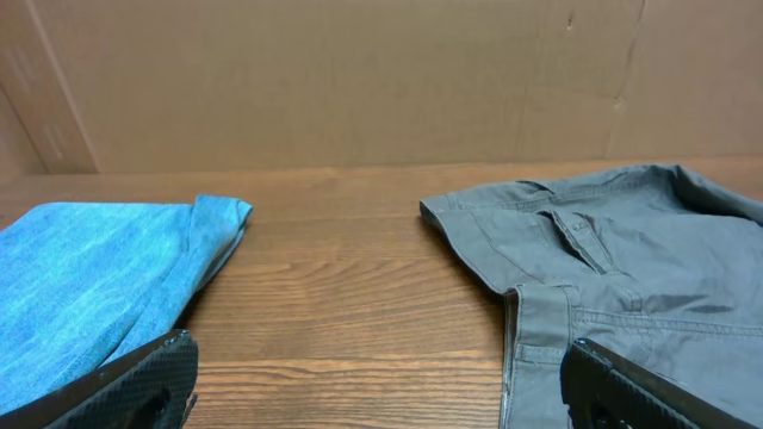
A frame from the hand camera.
**Question:** The grey garment seen at (615, 252) closer than 0.8 meters to the fingertips?
**Answer:** yep

**Question:** What forward distance along the tool axis separates the fingertips from the blue cloth seen at (107, 262)?
**Answer:** 0.234 meters

**Question:** Is the blue cloth seen at (107, 262) on the left or right of the gripper as seen in the photo?
**Answer:** left

